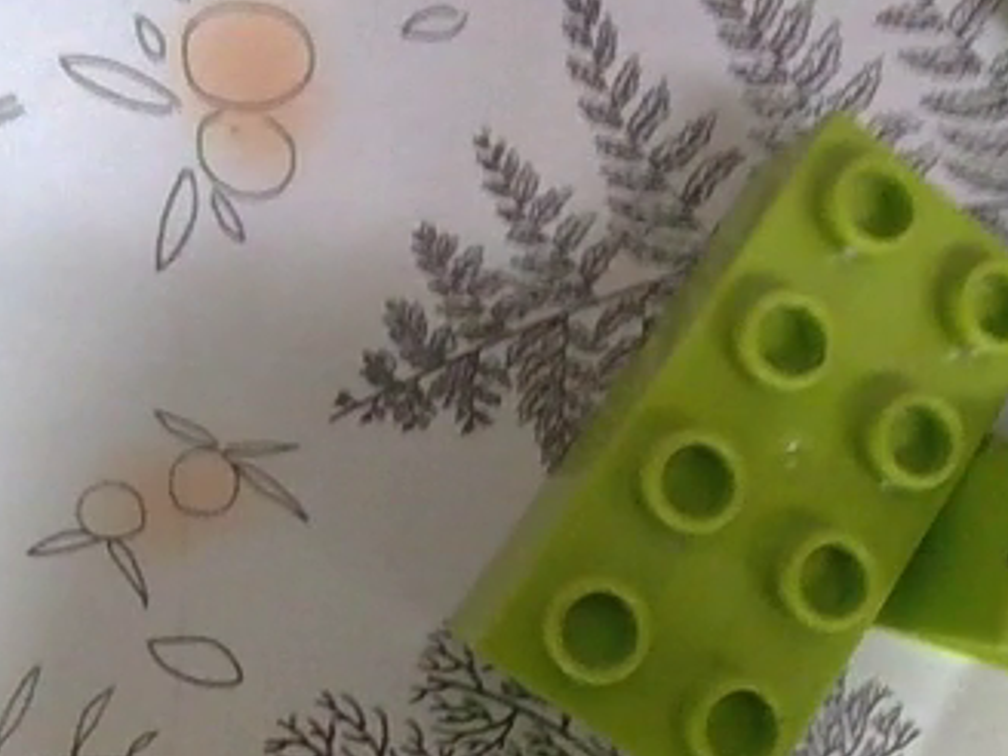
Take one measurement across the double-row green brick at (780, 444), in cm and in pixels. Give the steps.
Actual size ≈ 6.2 cm
Endpoints: (596, 727), (943, 197)
Size in the image = √((943 - 596)² + (727 - 197)²) = 633 px
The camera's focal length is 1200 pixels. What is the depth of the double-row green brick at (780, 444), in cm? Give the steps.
Depth = focal length · actual size / size in the image = 1200 · 6.2 / 633 = 11.8 cm
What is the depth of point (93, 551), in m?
0.12
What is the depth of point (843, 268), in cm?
11.6
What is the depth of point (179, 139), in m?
0.12
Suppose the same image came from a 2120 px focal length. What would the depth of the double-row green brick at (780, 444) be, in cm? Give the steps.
Depth = focal length · actual size / size in the image = 2120 · 6.2 / 633 = 20.8 cm
